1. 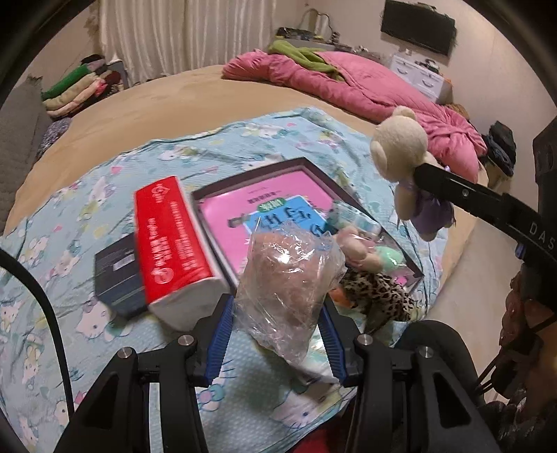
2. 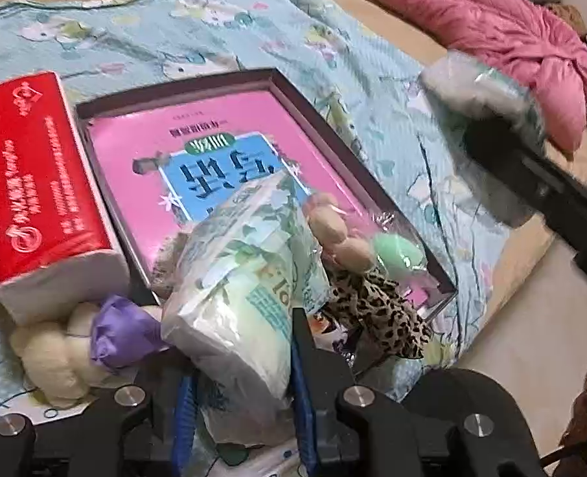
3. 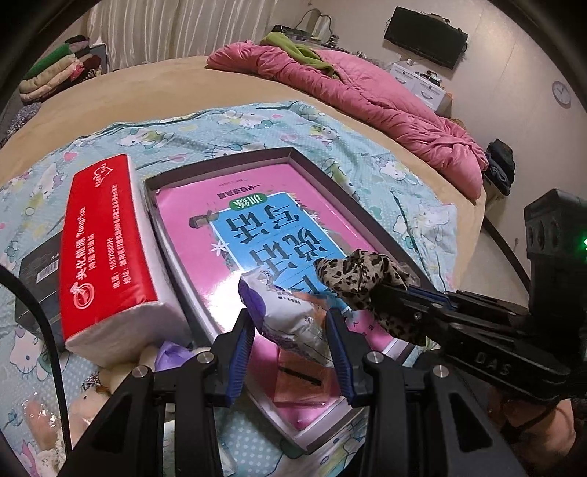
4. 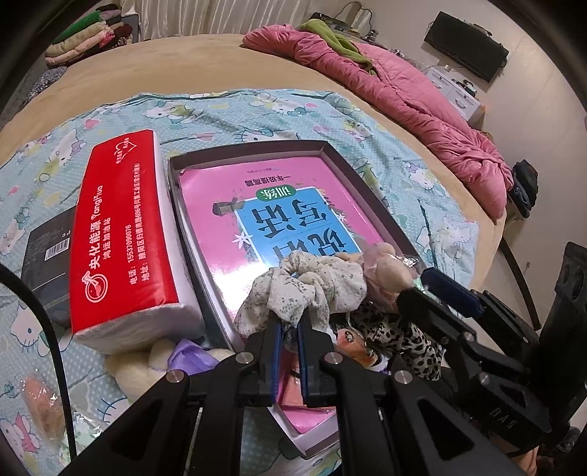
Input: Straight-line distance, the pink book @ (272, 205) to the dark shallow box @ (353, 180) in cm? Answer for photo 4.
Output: It's about 12.4 centimetres.
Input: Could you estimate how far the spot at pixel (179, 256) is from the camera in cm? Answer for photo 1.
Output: That's 18.5 centimetres.
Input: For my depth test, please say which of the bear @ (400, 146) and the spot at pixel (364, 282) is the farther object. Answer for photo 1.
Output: The more distant is the spot at pixel (364, 282).
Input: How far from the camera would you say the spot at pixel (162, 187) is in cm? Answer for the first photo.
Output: Maybe 24.4 centimetres.
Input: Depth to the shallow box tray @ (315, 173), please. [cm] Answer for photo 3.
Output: 30.6 centimetres.
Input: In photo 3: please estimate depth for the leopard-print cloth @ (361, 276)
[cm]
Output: 14.9 centimetres, roughly.
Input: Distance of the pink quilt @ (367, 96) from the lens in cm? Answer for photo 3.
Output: Close to 60.6 centimetres.
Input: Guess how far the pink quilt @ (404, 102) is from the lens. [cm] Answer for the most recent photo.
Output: 53.8 centimetres from the camera.
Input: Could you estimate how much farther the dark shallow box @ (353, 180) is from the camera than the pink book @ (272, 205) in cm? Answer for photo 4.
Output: It's 4.3 centimetres deeper.
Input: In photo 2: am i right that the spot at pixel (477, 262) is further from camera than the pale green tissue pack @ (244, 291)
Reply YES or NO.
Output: YES
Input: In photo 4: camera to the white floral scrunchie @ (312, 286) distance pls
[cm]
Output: Around 11.7 centimetres.
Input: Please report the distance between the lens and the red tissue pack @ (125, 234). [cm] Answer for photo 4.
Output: Roughly 10.1 centimetres from the viewpoint.
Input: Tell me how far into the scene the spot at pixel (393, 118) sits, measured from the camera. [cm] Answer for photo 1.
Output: It's 10.9 centimetres away.
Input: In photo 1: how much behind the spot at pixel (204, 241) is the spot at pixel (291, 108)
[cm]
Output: Around 40.9 centimetres deeper.
